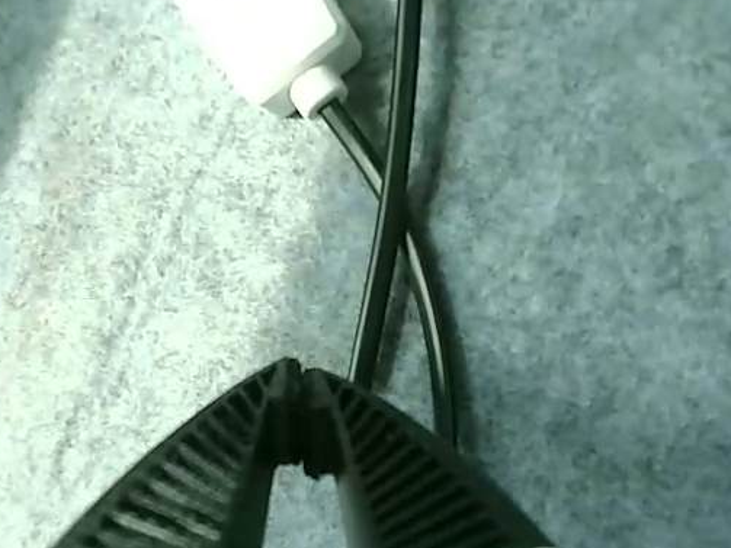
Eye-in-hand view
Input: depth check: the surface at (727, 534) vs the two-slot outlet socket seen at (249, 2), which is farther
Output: The two-slot outlet socket seen at (249, 2) is the farther one.
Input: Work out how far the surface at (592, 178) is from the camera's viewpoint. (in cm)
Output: 13.5cm, roughly.
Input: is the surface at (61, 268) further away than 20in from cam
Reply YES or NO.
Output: NO
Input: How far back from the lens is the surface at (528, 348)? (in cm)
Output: That's 13.5cm.
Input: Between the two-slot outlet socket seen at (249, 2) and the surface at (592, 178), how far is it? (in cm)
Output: About 8.3cm apart.
